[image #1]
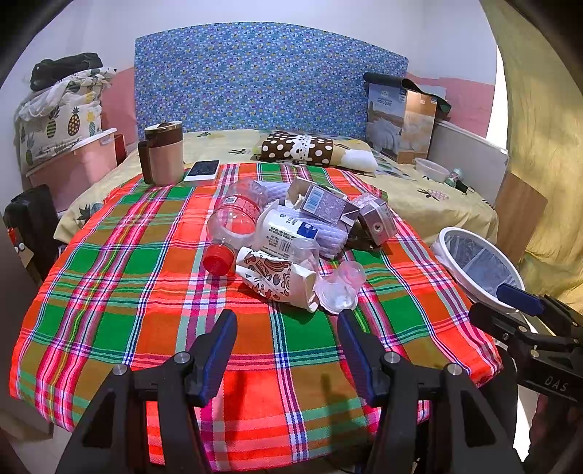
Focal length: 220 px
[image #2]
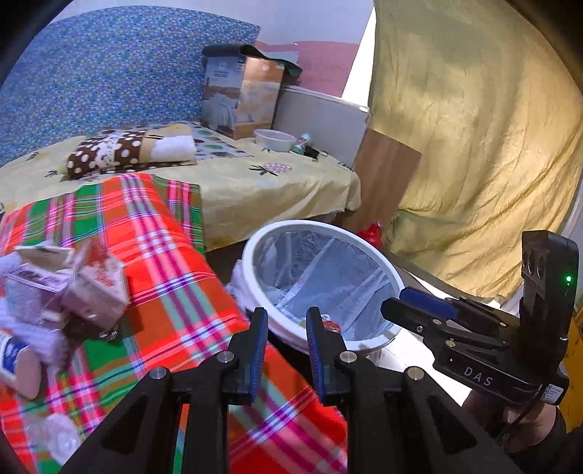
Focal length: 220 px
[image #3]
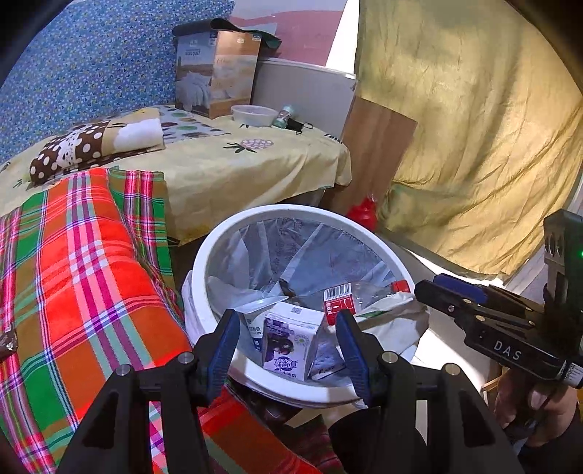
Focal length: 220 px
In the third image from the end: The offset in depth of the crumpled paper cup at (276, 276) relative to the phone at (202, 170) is -27.2 cm.
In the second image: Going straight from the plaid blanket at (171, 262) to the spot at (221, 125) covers 119.8 cm.
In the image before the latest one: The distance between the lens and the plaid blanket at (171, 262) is 22.9 cm.
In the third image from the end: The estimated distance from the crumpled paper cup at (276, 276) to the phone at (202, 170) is 39.6 cm.
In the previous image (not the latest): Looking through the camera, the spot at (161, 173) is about 57.1 cm away.
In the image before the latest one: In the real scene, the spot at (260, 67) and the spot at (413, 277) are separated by 138.9 cm, point to point.
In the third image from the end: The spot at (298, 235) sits 23.6 cm from the camera.
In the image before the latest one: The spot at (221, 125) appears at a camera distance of 111.0 cm.
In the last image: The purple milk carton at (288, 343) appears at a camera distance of 20.0 cm.
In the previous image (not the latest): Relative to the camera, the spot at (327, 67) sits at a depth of 95.5 cm.
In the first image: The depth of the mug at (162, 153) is 37.6 cm.
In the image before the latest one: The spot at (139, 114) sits 91.0 cm from the camera.
